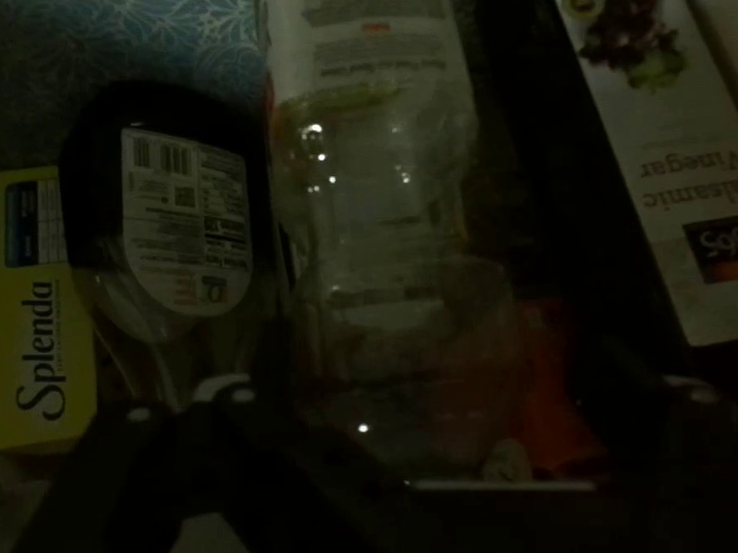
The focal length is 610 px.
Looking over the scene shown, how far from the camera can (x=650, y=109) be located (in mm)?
202

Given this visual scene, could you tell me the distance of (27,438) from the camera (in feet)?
0.877

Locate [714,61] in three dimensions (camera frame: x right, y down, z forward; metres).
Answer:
(0.114, -0.071, 0.215)

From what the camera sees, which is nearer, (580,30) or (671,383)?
(671,383)

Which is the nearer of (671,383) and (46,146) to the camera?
(671,383)

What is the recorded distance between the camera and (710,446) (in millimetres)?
101

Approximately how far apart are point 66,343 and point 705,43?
0.291m

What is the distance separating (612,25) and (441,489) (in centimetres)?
17.8

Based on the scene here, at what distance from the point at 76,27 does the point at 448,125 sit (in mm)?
162

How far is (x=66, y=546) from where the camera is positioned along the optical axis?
0.255 ft

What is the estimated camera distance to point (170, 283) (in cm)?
24.8

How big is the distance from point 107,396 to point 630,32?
265 mm

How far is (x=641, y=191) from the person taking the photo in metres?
0.191

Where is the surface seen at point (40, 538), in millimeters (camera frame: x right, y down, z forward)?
(-44, 36, 79)

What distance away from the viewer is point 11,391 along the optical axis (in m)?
0.273

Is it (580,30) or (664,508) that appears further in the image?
(580,30)

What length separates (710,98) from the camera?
0.672 feet

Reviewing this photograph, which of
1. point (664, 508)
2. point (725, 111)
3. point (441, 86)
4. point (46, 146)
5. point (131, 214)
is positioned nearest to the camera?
point (664, 508)

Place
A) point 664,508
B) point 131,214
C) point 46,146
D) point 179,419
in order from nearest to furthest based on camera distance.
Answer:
point 664,508, point 179,419, point 131,214, point 46,146

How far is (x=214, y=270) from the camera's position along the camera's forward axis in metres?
0.263

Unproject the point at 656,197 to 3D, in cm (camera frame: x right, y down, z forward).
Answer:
(8.5, -2.4, 19.1)

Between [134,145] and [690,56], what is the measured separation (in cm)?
21.1
